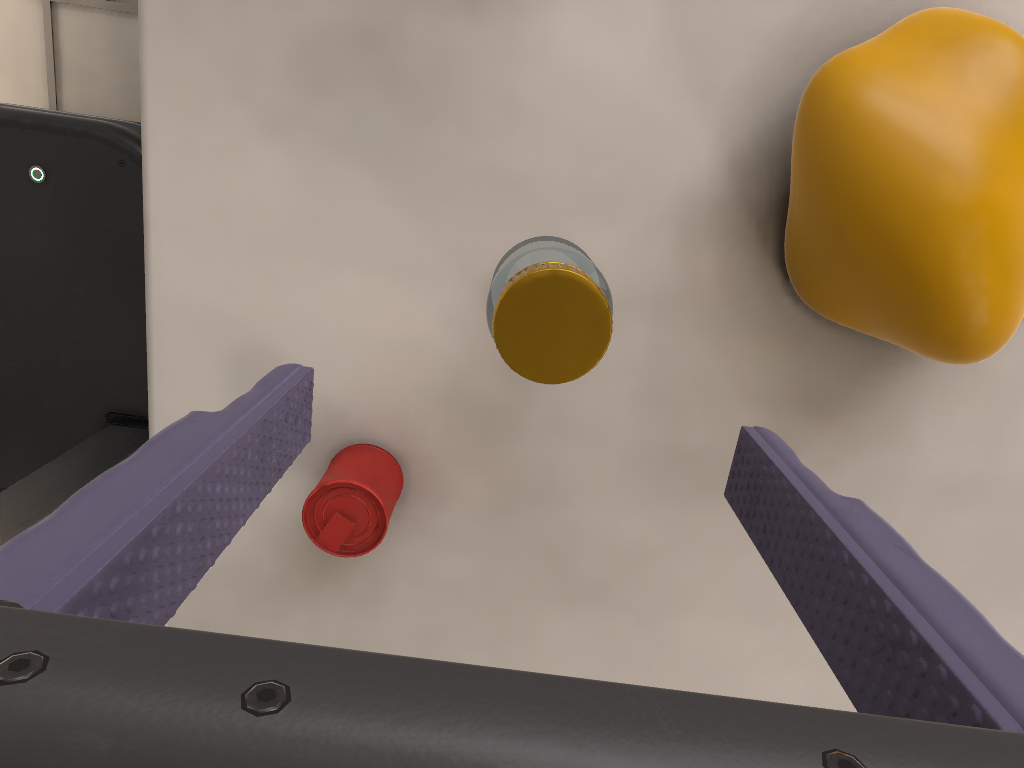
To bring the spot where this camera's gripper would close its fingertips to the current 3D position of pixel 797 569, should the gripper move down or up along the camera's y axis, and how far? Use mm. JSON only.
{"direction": "down", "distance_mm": 28}

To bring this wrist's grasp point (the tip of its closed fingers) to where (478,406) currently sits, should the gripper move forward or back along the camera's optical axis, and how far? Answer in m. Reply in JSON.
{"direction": "forward", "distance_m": 0.218}

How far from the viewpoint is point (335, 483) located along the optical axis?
15.24 inches

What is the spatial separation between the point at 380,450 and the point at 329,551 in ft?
0.23

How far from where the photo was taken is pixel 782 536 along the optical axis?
0.17 meters

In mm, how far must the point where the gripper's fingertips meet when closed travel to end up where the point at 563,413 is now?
221

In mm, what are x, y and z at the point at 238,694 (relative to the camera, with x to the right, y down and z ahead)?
(-27, 31, 67)

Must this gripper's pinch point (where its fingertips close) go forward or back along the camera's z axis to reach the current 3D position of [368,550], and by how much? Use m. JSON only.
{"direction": "forward", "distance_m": 0.188}

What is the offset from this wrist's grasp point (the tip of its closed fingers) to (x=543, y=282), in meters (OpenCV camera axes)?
(0.010, -0.060, 0.093)

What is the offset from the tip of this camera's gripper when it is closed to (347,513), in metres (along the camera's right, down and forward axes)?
(-0.099, 0.060, 0.185)

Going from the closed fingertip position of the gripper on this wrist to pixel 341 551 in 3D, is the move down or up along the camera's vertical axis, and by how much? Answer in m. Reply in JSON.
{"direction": "down", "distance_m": 0.084}

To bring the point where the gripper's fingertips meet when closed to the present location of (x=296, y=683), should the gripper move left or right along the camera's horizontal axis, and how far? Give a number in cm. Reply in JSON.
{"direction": "left", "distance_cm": 2.6}

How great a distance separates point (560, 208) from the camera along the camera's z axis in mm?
389

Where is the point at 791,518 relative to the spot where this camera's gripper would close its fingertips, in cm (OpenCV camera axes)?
(6.3, 1.7, -4.5)

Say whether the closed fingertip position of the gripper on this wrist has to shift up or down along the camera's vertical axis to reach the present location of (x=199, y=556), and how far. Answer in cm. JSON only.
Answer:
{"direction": "down", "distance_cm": 2.0}

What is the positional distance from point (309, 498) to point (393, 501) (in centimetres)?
5.0

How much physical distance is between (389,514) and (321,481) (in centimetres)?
4.4

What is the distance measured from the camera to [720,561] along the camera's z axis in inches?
18.00

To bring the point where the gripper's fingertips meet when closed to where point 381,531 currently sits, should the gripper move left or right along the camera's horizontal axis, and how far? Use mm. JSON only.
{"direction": "left", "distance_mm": 80}

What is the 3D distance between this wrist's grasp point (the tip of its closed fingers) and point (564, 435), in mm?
226
